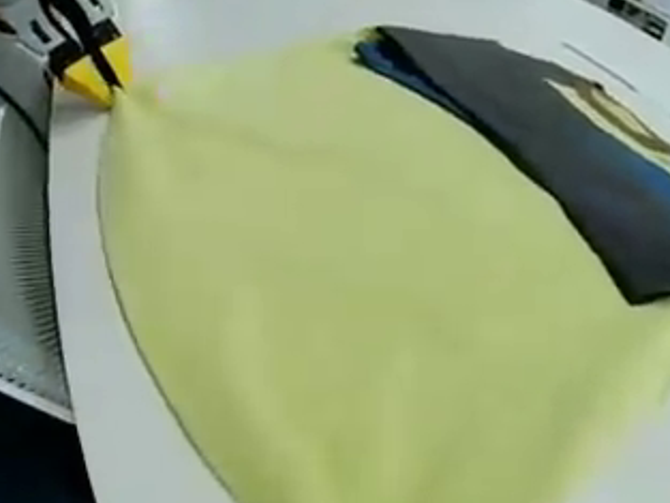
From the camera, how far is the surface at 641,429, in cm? It's 13 centimeters away.
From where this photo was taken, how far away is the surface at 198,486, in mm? Looks like 117 millimeters.
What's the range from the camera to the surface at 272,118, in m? The camera is 0.27 meters from the surface at 272,118.
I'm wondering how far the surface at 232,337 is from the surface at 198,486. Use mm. ~53 millimeters
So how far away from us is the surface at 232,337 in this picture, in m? The surface at 232,337 sits about 0.15 meters away.
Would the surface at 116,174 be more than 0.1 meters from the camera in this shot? Yep.
